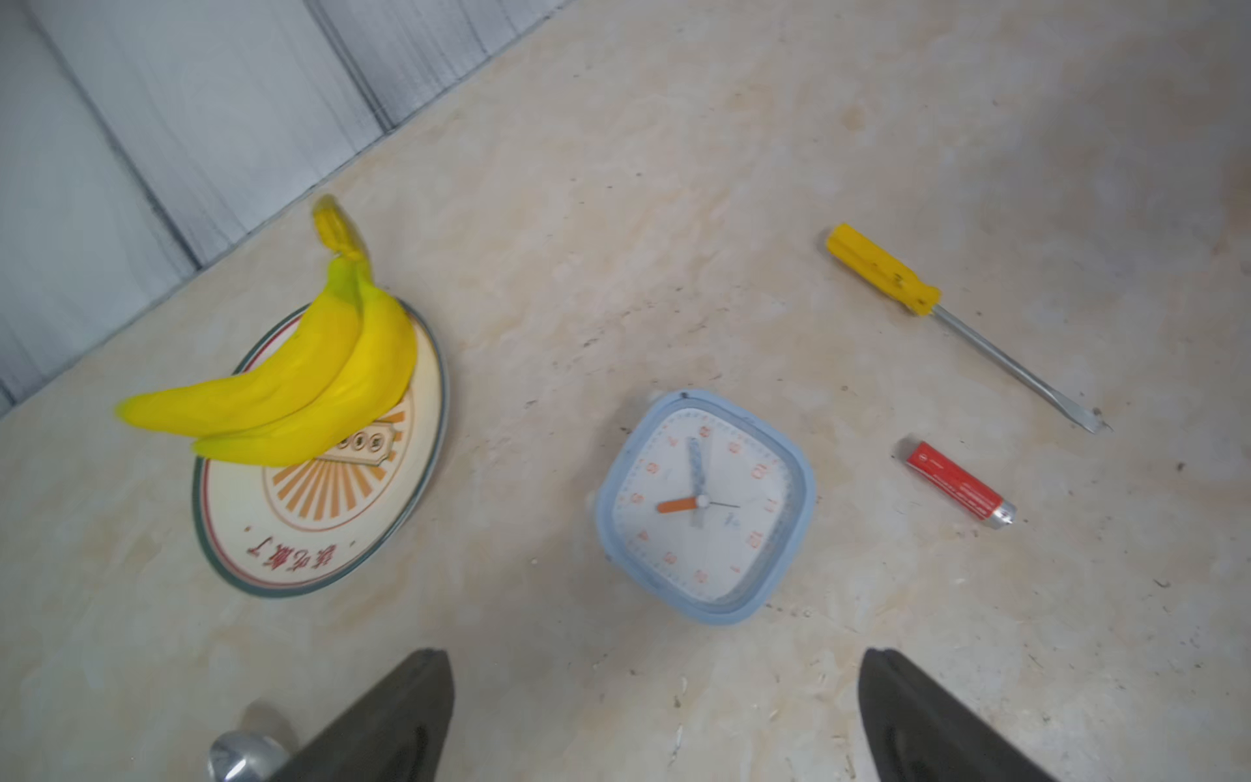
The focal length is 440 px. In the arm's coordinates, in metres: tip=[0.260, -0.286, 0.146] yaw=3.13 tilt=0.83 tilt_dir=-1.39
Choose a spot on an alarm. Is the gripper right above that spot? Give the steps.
Alarm: pixel (705, 509)
Going straight down, the gripper lands at: (687, 619)
Gap right in the picture ≈ 0.009 m
Gap up in the picture ≈ 0.044 m
Picture right, in the arm's axes = (cos(yaw), sin(yaw)) = (cos(3.13), sin(3.13)) = (-1.000, 0.012)
Picture up, in the arm's axes = (-sin(yaw), cos(yaw)) = (-0.012, -1.000)
Move = gap right * picture right + gap up * picture up = 0.009 * (-1.000, 0.012) + 0.044 * (-0.012, -1.000) = (-0.010, -0.044) m
Target = tip + move = (0.260, -0.286) + (-0.010, -0.044) = (0.250, -0.330) m
Length of the move = sqrt((-0.010)^2 + (-0.044)^2) = 0.045 m
Lined up (within 0.02 m)? 0.045 >= 0.02, so no
